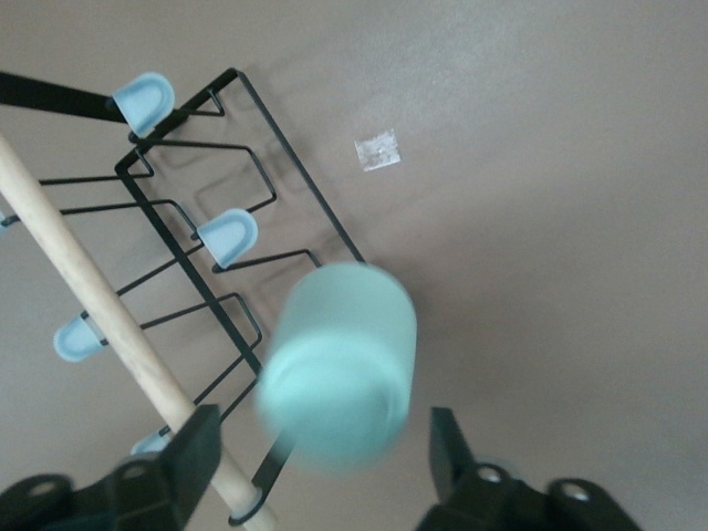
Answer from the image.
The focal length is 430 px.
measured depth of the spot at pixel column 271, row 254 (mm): 347
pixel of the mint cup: column 341, row 363
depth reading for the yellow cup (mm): Not in view.
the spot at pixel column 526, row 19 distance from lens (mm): 277
